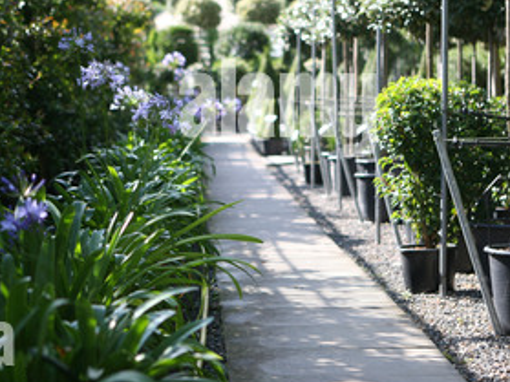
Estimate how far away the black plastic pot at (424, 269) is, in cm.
511.3
